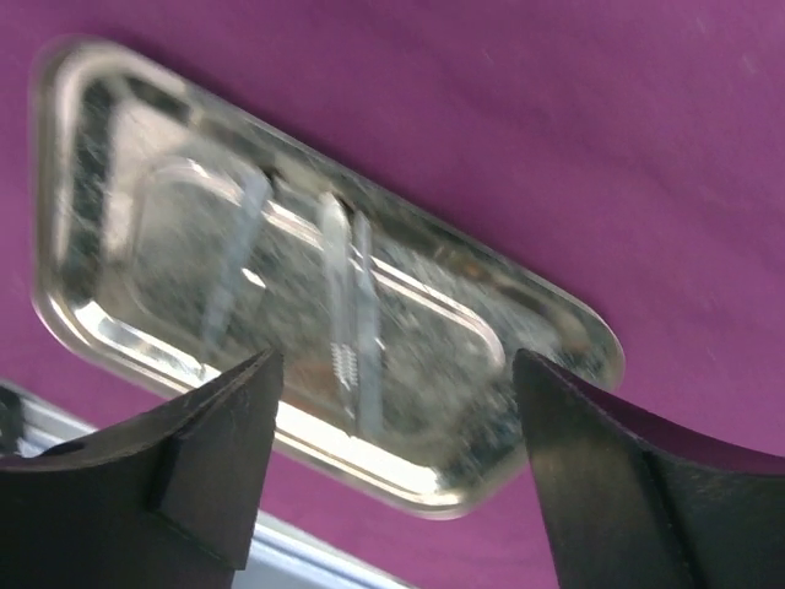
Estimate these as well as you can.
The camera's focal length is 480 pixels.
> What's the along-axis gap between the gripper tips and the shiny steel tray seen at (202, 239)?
~7.0 cm
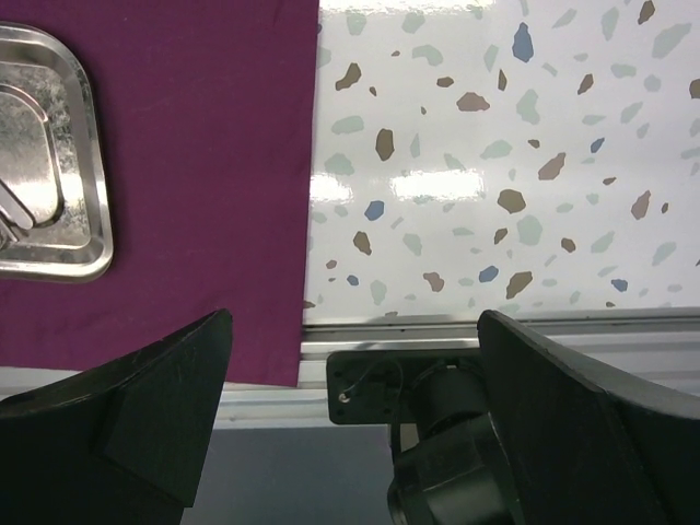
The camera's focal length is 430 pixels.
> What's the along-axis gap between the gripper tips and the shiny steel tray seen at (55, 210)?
~13.8 cm
